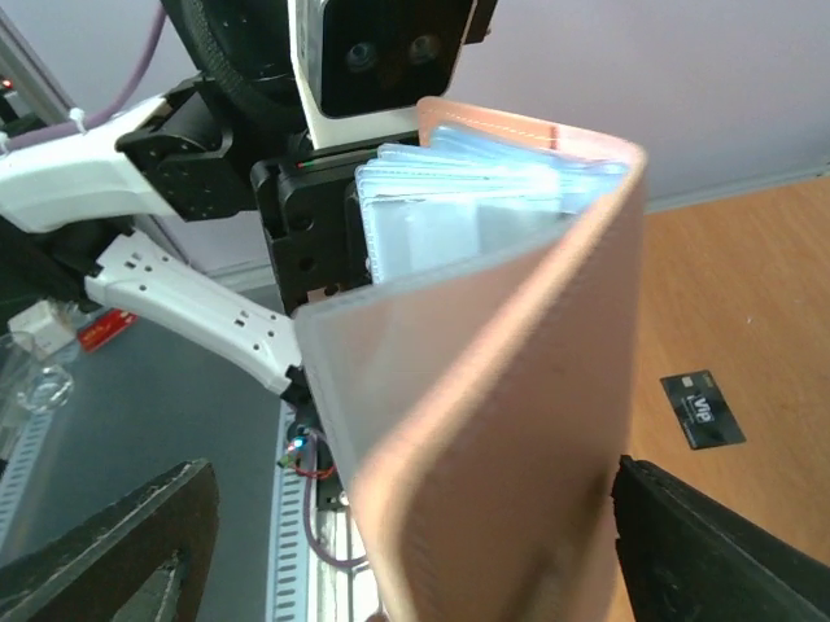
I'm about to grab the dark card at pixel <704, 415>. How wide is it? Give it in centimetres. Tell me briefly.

The physical width of the dark card at pixel <704, 415> comes out to 5.4 cm.

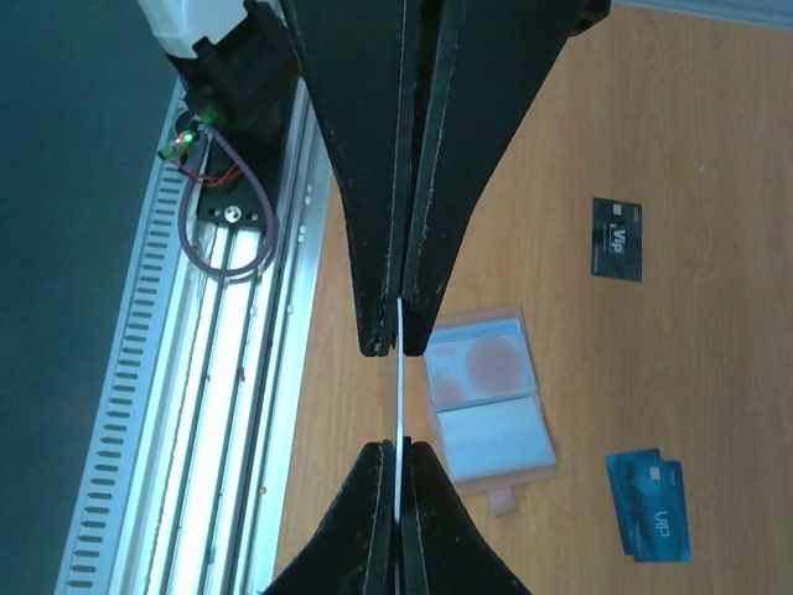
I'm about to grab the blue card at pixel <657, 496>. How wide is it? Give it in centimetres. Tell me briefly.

The physical width of the blue card at pixel <657, 496> comes out to 5.1 cm.

